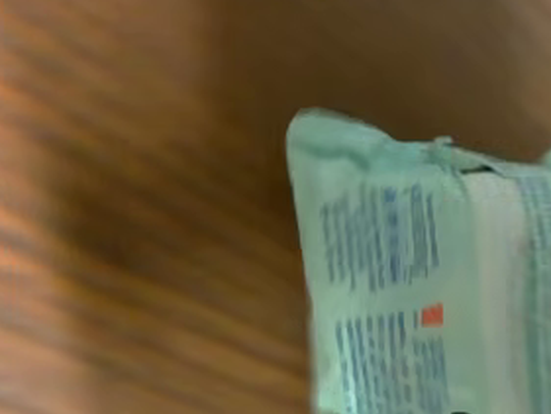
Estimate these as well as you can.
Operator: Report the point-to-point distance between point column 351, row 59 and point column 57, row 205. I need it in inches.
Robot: 3.0
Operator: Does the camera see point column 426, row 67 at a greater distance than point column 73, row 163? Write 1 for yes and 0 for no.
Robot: 1
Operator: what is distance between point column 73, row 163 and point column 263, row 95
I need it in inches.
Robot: 1.7
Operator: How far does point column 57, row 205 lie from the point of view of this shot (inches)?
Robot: 5.3
